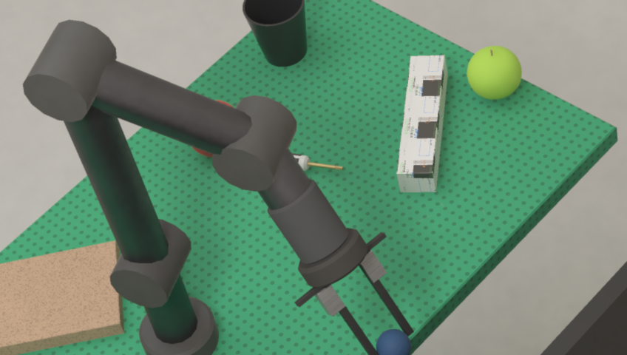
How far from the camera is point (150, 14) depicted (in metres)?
3.69

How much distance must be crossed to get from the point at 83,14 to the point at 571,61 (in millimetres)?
1017

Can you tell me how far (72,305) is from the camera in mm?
2231

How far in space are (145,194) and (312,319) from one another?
315 millimetres

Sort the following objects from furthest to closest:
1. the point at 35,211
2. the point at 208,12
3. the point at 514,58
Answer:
1. the point at 208,12
2. the point at 35,211
3. the point at 514,58

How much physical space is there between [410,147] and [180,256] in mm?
371

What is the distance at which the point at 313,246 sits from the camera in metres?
1.96

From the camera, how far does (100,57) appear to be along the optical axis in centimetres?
182.3

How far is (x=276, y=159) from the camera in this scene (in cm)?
192.3

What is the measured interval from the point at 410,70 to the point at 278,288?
356mm

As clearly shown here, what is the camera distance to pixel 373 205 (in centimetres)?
228.1

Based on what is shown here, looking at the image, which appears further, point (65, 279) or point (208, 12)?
point (208, 12)

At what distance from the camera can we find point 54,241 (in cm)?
233.3

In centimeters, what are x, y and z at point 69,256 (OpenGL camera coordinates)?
(-30.9, -9.9, -228.4)

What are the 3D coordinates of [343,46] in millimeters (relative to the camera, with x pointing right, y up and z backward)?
(41, 179, -2471)

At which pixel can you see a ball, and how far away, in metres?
(393, 343), 2.018 metres

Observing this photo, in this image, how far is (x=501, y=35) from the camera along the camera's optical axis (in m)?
3.48

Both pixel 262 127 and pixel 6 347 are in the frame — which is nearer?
pixel 262 127
